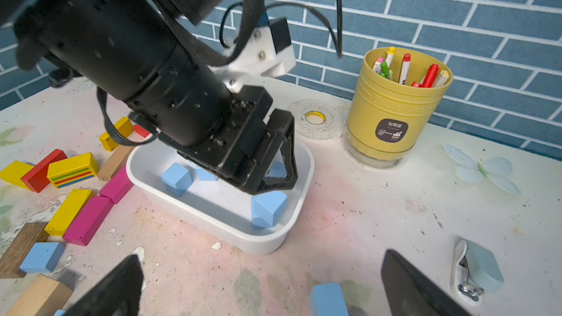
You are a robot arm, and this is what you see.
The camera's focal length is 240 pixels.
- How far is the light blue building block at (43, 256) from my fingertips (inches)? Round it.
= 13
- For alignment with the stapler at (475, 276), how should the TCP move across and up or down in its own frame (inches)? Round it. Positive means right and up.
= 9, -7
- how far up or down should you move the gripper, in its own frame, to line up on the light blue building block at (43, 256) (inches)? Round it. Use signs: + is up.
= -7
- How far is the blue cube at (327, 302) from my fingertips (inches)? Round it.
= 8
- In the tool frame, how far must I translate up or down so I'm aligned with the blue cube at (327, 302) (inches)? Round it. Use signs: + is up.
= -7
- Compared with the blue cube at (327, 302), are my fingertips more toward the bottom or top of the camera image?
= top
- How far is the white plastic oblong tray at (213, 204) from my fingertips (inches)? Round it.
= 11
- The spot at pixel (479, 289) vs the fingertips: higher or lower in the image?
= lower
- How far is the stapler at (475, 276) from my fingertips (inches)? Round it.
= 12
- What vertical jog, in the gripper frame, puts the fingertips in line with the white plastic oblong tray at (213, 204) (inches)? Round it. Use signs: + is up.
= -7
